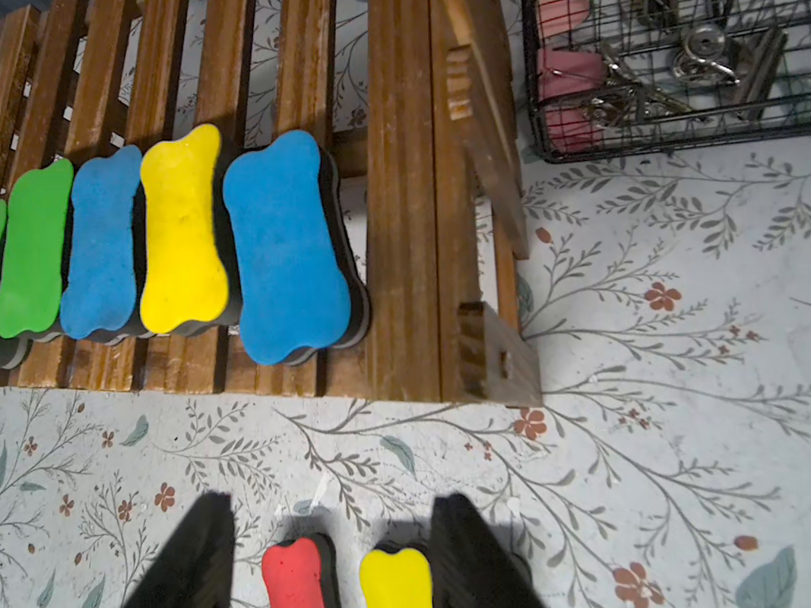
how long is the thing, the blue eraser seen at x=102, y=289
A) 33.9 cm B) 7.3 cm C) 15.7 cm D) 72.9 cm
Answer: B)
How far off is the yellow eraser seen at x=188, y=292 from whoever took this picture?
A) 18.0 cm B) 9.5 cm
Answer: A)
